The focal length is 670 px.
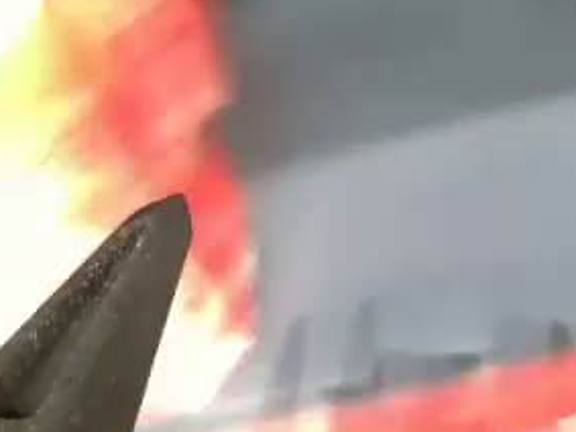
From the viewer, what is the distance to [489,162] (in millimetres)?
312

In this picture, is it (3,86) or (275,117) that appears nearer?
(3,86)

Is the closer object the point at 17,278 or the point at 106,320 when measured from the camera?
the point at 106,320

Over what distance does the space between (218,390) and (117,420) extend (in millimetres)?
184

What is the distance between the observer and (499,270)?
27.7cm

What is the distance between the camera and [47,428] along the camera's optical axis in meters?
0.08

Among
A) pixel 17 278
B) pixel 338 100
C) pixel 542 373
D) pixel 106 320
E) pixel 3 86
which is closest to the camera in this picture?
pixel 106 320

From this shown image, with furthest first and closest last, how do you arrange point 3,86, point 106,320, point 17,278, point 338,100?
point 338,100 > point 17,278 > point 3,86 > point 106,320

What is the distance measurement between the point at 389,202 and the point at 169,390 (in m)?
0.13

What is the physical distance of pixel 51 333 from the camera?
0.09m

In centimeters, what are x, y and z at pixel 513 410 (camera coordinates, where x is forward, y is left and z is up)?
(26.5, -9.5, -8.2)

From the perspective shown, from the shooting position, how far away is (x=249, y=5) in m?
0.42

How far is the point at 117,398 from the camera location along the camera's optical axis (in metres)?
0.10

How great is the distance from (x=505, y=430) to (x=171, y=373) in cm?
14.2

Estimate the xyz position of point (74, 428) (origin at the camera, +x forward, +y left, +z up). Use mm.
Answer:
(84, 25, -26)

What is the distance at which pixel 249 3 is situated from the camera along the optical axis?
41.9 cm

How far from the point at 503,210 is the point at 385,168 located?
0.06 metres

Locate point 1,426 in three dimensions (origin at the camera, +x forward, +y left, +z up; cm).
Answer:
(8.0, 3.2, -2.4)

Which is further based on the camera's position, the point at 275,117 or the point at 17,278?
the point at 275,117

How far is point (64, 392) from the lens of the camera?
0.280 feet

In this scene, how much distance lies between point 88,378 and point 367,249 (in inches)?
8.63

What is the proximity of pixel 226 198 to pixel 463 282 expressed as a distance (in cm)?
11.0

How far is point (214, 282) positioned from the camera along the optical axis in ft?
0.82
